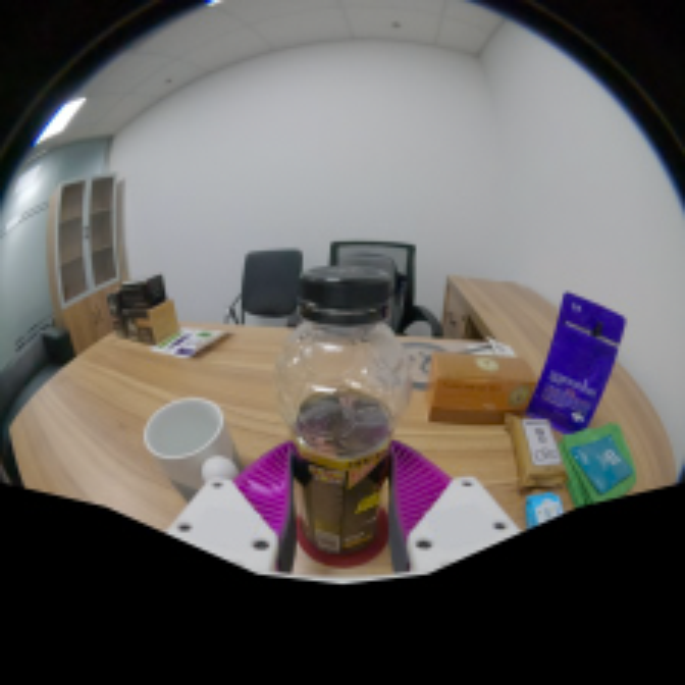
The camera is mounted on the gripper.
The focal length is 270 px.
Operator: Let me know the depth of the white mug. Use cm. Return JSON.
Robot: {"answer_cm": 24.6}
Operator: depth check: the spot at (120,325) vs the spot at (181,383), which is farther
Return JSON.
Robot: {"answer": "spot at (120,325)"}
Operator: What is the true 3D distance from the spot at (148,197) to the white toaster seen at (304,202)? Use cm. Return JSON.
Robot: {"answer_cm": null}
